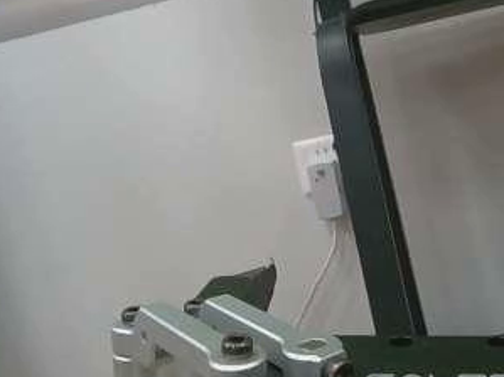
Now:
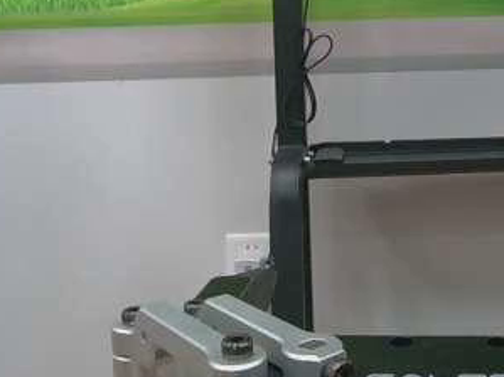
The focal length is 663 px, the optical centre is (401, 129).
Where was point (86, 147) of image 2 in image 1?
[134, 80]
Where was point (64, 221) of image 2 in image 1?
[129, 161]
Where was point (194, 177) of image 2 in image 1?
[248, 90]
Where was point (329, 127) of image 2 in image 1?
hidden
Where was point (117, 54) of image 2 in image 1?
out of view
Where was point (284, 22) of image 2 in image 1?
out of view
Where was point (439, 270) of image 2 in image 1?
out of view
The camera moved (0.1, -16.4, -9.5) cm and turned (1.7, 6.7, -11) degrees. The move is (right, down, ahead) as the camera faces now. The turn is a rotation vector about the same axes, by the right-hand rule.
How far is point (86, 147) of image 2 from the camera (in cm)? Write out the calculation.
In image 1: (134, 80)
Lens distortion: small
Without the rotation = (134, 80) rotated by (-1.7, -6.7, 11) degrees = (54, 37)
Disparity in y = 37 − 147 = -110 px
Pixels from centre = 37 − 129 = -92 px
Depth = (focal length × move down − pixels from centre × move ahead) ÷ disparity = (663 × (-16.4) − (-92) × (-9.5)) ÷ (-110) = (-10873.2 − 874) ÷ (-110) = -11747.2 ÷ (-110) = 106.8 cm
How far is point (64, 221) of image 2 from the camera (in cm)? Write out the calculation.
In image 1: (129, 161)
Lens distortion: small
Without the rotation = (129, 161) rotated by (-1.7, -6.7, 11) degrees = (30, 120)
Disparity in y = 120 − 221 = -101 px
Pixels from centre = 120 − 129 = -9 px
Depth = (focal length × move down − pixels from centre × move ahead) ÷ disparity = (663 × (-16.4) − (-9) × (-9.5)) ÷ (-101) = (-10873.2 − 85.5) ÷ (-101) = -10958.7 ÷ (-101) = 108.5 cm
